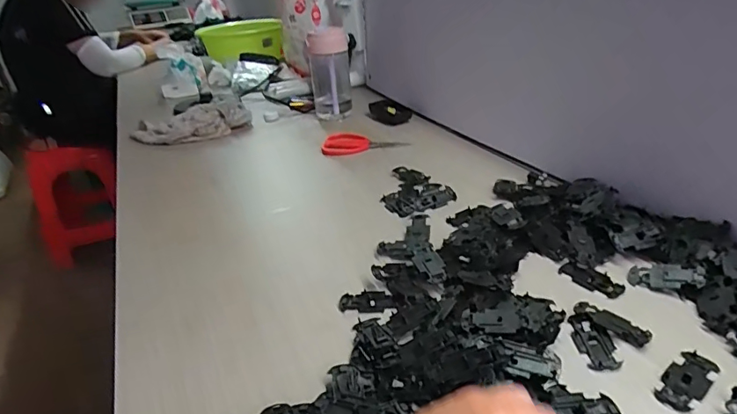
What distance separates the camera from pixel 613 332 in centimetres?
42.3

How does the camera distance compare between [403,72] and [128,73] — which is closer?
[403,72]

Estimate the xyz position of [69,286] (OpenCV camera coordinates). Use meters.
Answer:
(-0.966, 0.256, 1.593)

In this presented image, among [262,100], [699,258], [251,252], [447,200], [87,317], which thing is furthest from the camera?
[87,317]

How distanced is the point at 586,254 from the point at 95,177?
1918mm

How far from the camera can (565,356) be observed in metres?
0.401

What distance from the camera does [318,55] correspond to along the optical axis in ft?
3.090

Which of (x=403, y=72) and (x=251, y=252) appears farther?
(x=403, y=72)

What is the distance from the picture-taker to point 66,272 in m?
1.675

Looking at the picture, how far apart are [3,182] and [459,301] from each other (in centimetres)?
268.2

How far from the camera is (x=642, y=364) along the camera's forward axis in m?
0.394

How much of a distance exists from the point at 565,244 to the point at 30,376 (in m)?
1.497

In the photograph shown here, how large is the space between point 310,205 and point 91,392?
1.024 meters

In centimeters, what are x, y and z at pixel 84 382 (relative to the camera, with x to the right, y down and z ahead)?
(-77.1, 47.8, 133.9)

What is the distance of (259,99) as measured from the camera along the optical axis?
1176mm

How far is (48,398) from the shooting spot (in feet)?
4.361

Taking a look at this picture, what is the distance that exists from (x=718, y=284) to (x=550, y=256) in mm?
150

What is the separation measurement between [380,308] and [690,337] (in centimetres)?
27.2

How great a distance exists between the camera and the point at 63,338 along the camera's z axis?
1.409 meters

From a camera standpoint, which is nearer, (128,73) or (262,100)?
(262,100)

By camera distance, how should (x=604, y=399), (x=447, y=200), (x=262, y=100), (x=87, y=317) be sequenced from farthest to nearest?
(x=87, y=317)
(x=262, y=100)
(x=447, y=200)
(x=604, y=399)

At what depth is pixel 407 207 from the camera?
65.0 centimetres

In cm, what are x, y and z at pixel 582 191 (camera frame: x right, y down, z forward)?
(26.0, -1.9, 59.0)
